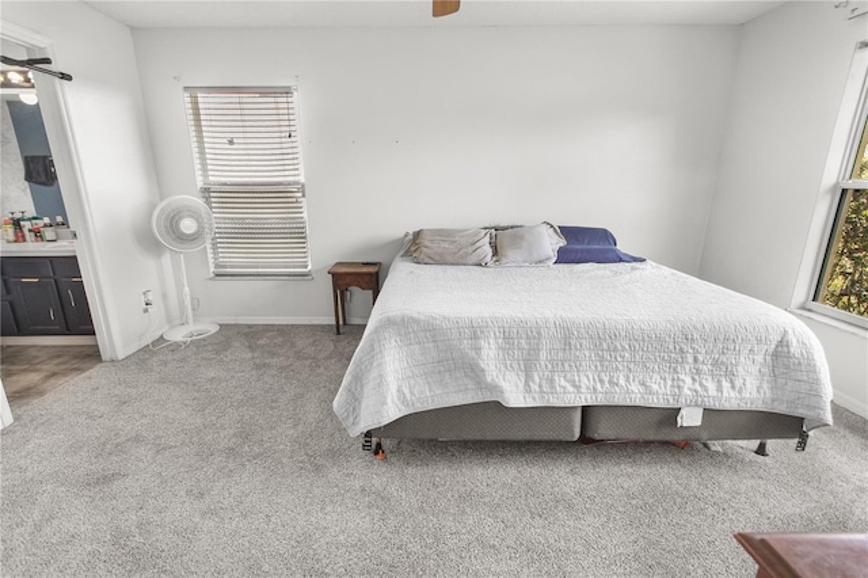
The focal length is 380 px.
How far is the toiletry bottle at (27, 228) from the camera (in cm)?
289.6
